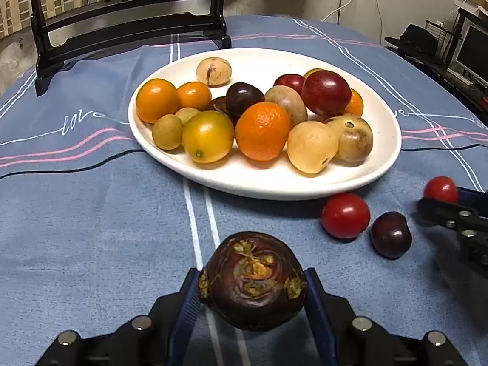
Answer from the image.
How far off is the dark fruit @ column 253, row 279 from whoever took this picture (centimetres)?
roughly 10.2 centimetres
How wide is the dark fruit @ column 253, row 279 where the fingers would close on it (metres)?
roughly 0.044 metres
